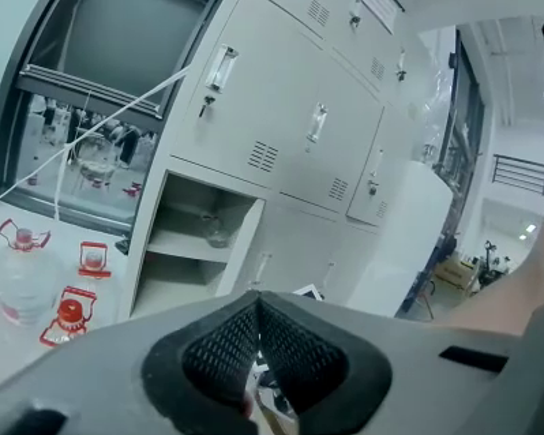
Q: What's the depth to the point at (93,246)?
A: roughly 64.0 centimeters
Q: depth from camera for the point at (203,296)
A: roughly 70.6 centimeters
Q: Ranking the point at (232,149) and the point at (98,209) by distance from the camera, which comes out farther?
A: the point at (98,209)
